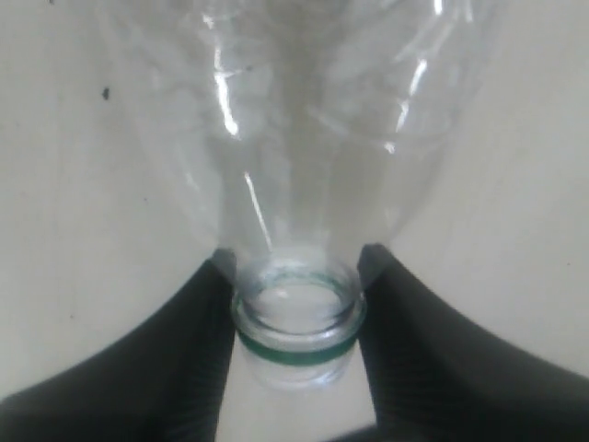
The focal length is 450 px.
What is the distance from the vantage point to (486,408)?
0.059m

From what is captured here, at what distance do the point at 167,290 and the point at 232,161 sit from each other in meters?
0.052

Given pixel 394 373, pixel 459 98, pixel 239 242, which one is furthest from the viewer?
pixel 239 242

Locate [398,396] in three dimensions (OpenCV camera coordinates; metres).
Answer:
(0.022, 0.041, 0.095)

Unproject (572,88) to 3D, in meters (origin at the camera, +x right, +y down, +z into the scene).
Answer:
(0.073, -0.029, 0.120)

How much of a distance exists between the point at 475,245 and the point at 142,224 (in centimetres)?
10.3

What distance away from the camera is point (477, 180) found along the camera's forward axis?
132 millimetres

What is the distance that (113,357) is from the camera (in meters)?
0.075

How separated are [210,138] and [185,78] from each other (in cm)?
1.7

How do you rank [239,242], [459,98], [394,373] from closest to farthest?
[394,373]
[459,98]
[239,242]

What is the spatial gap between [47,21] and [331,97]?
0.228 feet

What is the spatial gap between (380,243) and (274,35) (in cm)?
7.0

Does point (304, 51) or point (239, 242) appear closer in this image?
point (304, 51)

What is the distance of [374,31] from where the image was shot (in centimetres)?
11.0

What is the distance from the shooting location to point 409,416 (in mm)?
89

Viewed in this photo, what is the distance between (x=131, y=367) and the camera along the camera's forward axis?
7.1cm

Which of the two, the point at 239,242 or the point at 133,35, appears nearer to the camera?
the point at 133,35

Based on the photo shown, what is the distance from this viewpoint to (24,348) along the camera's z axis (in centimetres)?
15.9

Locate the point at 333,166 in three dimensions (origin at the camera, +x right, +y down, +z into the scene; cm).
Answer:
(1.2, -1.0, 12.8)

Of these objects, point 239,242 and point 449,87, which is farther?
point 239,242

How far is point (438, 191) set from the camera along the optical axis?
13.3 centimetres

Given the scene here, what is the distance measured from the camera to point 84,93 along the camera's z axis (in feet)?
0.377

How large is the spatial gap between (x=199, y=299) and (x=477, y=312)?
0.105 m
